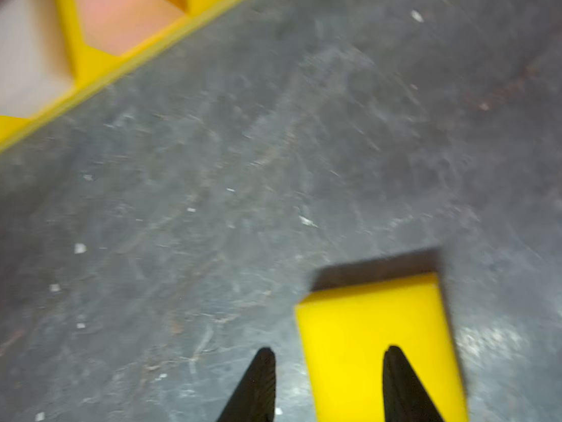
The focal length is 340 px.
- gripper pushed 95 mm where it points... still short of the rectangular yellow foam sponge at (355, 319)? Write 1 for yes and 0 for no.
- 0
- To get my fingers lined up with the rectangular yellow foam sponge at (355, 319), which way and how far do I move sideways? Roughly is fine. Tell me briefly.
- Maybe 19 mm to the right.
